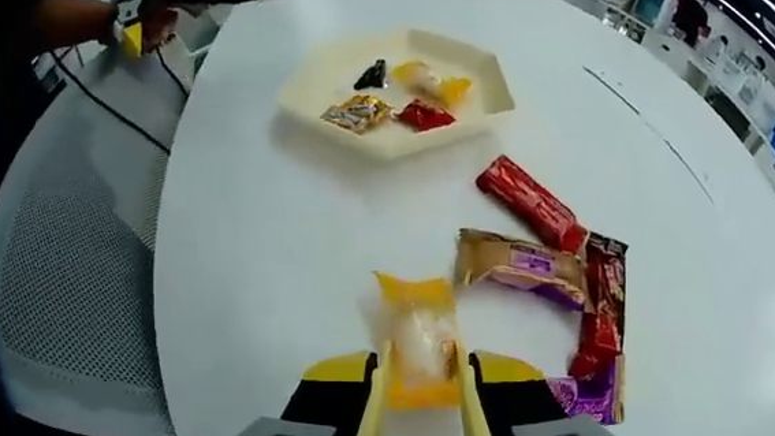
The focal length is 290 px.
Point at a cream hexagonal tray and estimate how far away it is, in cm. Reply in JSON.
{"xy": [321, 84], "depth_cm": 24.8}
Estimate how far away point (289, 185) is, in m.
0.193
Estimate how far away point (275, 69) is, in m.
0.291
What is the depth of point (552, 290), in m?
0.149
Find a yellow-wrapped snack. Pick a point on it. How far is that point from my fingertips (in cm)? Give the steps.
Where the fingertips would meet: pixel (449, 347), depth ≈ 12.8 cm
Yellow-wrapped snack: pixel (418, 327), depth ≈ 12.4 cm
Ahead = object depth - fingertip depth = 12.4 - 12.8 = -0.4 cm
Right of the fingertips ≈ -1.4 cm
Down from the fingertips ≈ -1.2 cm
Total distance = sqrt(ahead^2 + right^2 + down^2) = sqrt((-0.4)^2 + (-1.4)^2 + (-1.2)^2) = 1.9 cm
